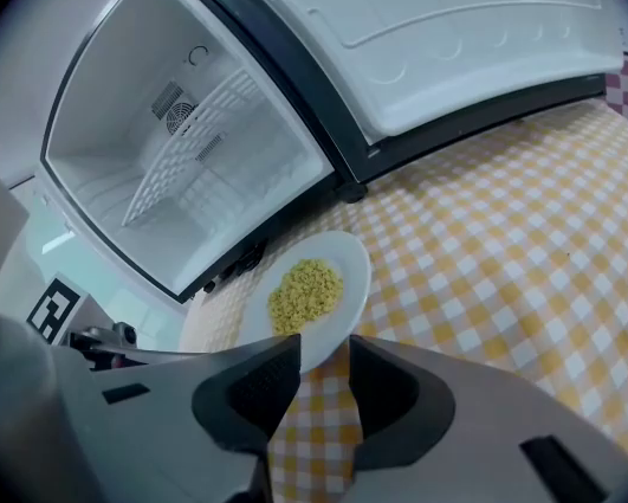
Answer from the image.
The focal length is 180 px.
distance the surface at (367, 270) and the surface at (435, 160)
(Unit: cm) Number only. 15.8
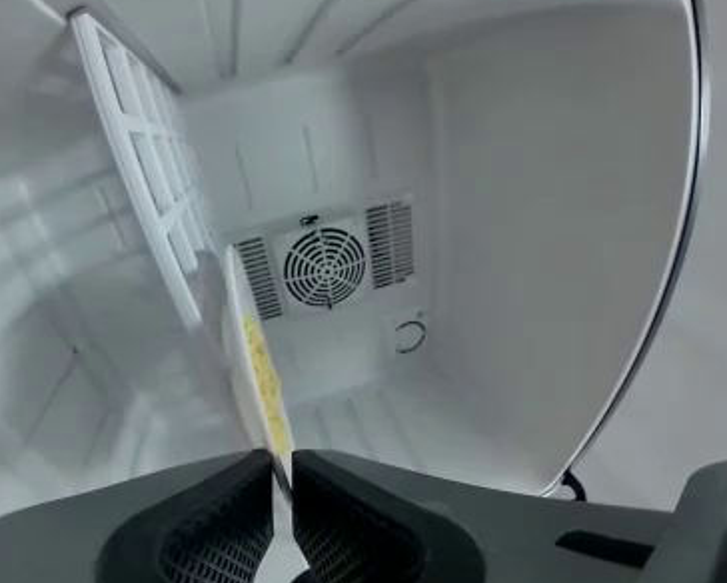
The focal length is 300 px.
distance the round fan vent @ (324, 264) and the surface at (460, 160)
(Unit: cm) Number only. 15.2
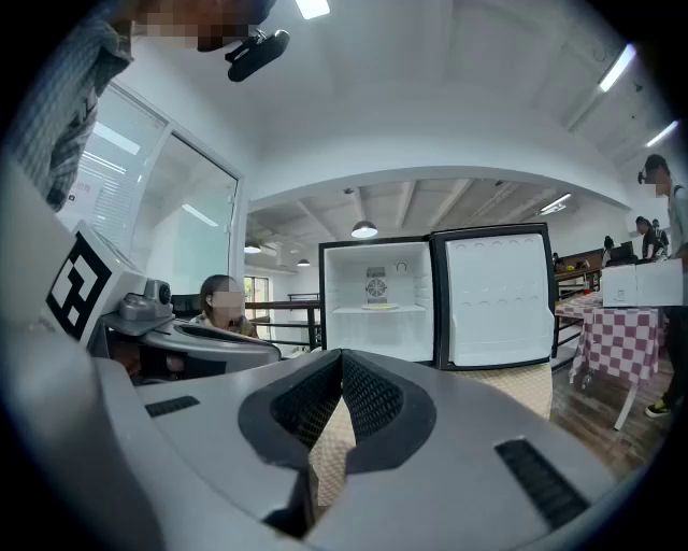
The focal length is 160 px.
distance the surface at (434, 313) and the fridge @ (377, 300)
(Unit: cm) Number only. 28.2
